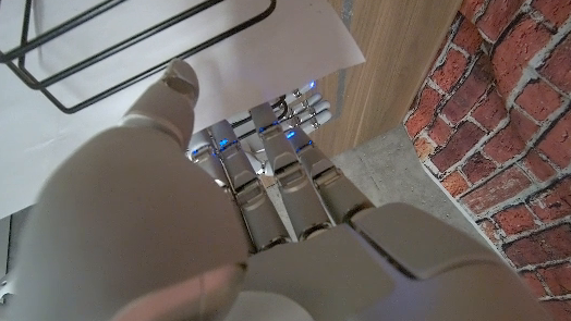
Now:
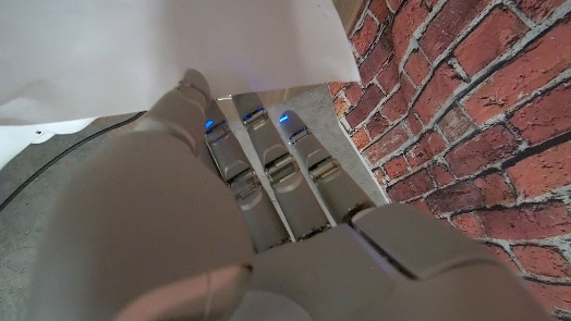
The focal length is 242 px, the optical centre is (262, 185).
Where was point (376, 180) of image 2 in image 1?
[484, 234]
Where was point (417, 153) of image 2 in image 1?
[551, 204]
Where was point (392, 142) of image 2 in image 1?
[505, 187]
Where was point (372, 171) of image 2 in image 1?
[476, 223]
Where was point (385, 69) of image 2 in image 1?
[483, 103]
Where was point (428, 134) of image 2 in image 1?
[569, 180]
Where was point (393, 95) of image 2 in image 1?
[500, 132]
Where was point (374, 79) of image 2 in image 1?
[468, 116]
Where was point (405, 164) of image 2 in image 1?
[531, 217]
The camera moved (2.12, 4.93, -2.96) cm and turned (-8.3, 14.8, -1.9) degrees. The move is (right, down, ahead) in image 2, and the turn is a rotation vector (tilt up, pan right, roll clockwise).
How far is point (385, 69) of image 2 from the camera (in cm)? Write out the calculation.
In image 1: (483, 103)
Lens distortion: small, but non-square pixels can throw off triangulation
Estimated depth: about 66.4 cm
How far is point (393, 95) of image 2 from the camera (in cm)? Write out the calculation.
In image 1: (500, 132)
Lens distortion: small, but non-square pixels can throw off triangulation
Estimated depth: about 67.3 cm
